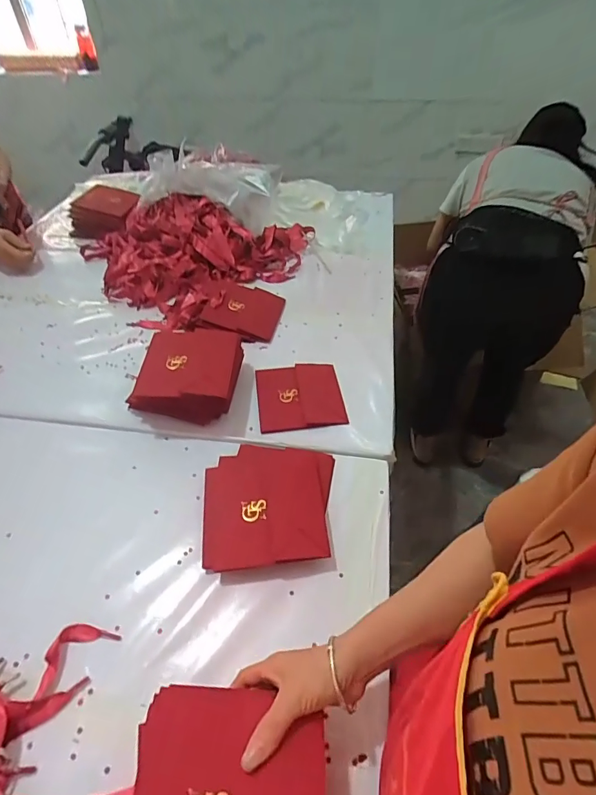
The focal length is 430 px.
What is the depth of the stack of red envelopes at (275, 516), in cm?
56.8
